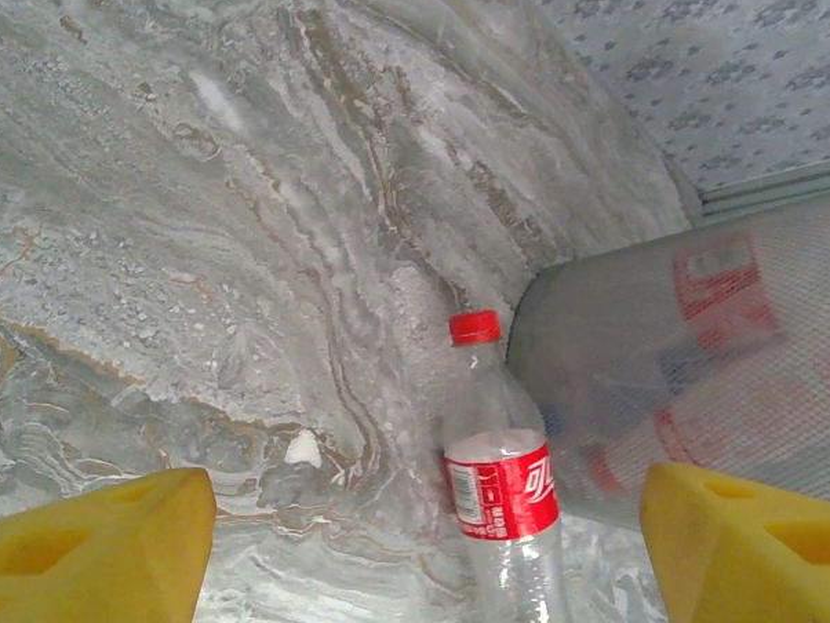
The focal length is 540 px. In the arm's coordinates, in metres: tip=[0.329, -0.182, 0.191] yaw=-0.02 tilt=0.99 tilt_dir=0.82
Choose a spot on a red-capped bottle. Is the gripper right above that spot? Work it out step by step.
Red-capped bottle: at (501, 478)
Going straight down, the gripper lands at: (110, 450)
Offset right in the picture ≈ 0.185 m
Offset up in the picture ≈ -0.020 m
Picture right, in the arm's axes = (cos(yaw), sin(yaw)) = (cos(-0.02), sin(-0.02)) = (1.000, -0.020)
Picture up, in the arm's axes = (-sin(yaw), cos(yaw)) = (0.020, 1.000)
Move = offset right · picture right + offset up · picture up = 0.185 · (1.000, -0.020) + (-0.020) · (0.020, 1.000) = (0.185, -0.024) m
Goal = tip + move = (0.329, -0.182) + (0.185, -0.024) = (0.514, -0.206) m
Length of the move = √(0.185² + (-0.024)²) = 0.187 m
Lined up (within 0.02 m)? 0.187 ≥ 0.02, so no
